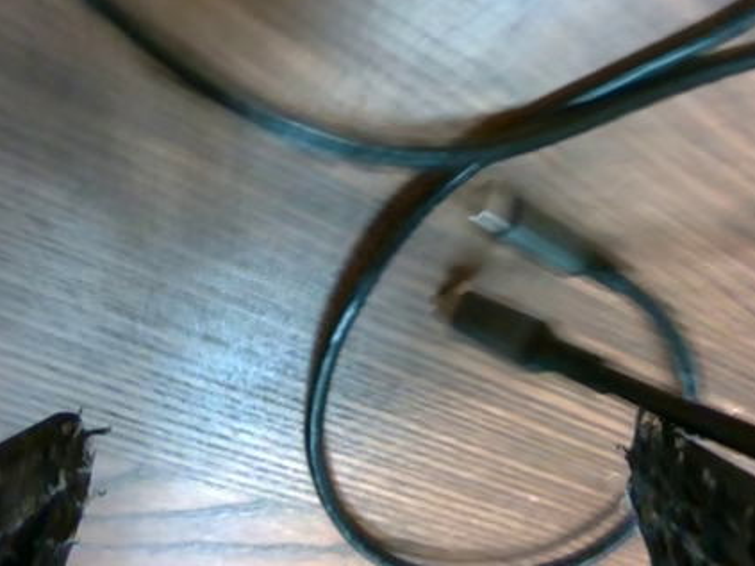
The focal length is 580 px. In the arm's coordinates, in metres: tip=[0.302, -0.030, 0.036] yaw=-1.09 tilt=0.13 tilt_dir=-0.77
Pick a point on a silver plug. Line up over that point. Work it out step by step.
Silver plug: at (529, 238)
Where the gripper would land: (342, 317)
Gap right in the picture ≈ 0.042 m
Gap up in the picture ≈ 0.019 m
Picture right, in the arm's axes = (cos(yaw), sin(yaw)) = (cos(-1.09), sin(-1.09)) = (0.462, -0.887)
Picture up, in the arm's axes = (-sin(yaw), cos(yaw)) = (0.887, 0.462)
Move = gap right × picture right + gap up × picture up = 0.042 × (0.462, -0.887) + 0.019 × (0.887, 0.462) = (0.036, -0.028) m
Goal = tip + move = (0.302, -0.030) + (0.036, -0.028) = (0.338, -0.058) m
Length of the move = √(0.036² + (-0.028)²) = 0.046 m
Lined up to begin with (within 0.02 m)? 0.046 ≥ 0.02, so no
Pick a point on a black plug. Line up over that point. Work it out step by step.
Black plug: at (497, 324)
Where the gripper would land: (342, 317)
Gap right in the picture ≈ 0.036 m
Gap up in the picture ≈ -0.002 m
Picture right, in the arm's axes = (cos(yaw), sin(yaw)) = (cos(-1.09), sin(-1.09)) = (0.462, -0.887)
Picture up, in the arm's axes = (-sin(yaw), cos(yaw)) = (0.887, 0.462)
Move = gap right × picture right + gap up × picture up = 0.036 × (0.462, -0.887) + (-0.002) × (0.887, 0.462) = (0.015, -0.033) m
Goal = tip + move = (0.302, -0.030) + (0.015, -0.033) = (0.317, -0.063) m
Length of the move = √(0.015² + (-0.033)²) = 0.036 m
Lined up to begin with (within 0.02 m)? 0.036 ≥ 0.02, so no
